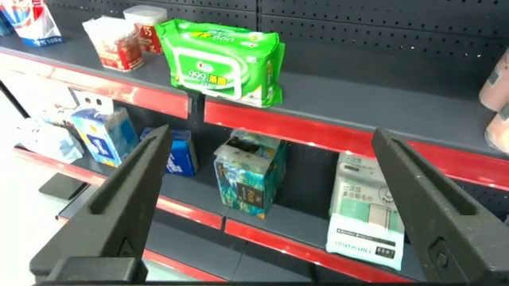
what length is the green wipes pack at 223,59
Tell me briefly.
close to 18.7 cm
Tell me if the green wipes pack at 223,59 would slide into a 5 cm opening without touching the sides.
no
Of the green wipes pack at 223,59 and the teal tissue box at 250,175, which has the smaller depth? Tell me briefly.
The green wipes pack is nearer.
